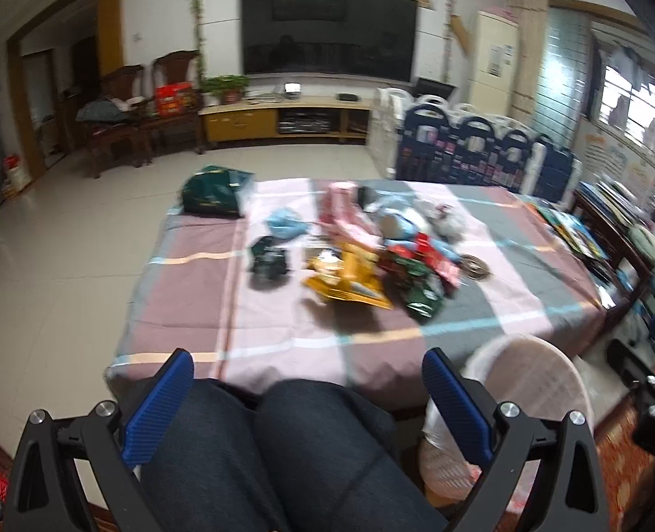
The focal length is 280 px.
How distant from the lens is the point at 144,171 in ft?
6.420

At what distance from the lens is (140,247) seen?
1259 mm

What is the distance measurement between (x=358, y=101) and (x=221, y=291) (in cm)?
246.8

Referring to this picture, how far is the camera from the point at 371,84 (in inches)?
91.75

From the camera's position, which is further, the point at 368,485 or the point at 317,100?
the point at 317,100

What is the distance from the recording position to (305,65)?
7.006ft

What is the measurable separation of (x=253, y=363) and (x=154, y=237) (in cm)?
135.6

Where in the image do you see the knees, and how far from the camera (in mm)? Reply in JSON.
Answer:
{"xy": [300, 435], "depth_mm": 209}

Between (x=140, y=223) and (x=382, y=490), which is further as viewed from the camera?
(x=140, y=223)

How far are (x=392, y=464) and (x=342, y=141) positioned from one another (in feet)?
8.471

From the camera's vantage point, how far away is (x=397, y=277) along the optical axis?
0.417 meters

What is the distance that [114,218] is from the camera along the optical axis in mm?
1458

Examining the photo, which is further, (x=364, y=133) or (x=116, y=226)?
(x=364, y=133)

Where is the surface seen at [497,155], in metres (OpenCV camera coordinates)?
(1.210, -0.780, 1.603)

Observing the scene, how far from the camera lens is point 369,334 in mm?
374

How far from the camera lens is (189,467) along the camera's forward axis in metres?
0.158

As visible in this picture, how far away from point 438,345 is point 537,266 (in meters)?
0.381

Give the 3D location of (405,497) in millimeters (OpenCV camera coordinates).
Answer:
(71, 196, 171)

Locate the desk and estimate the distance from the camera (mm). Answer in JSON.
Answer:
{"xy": [273, 326], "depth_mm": 373}
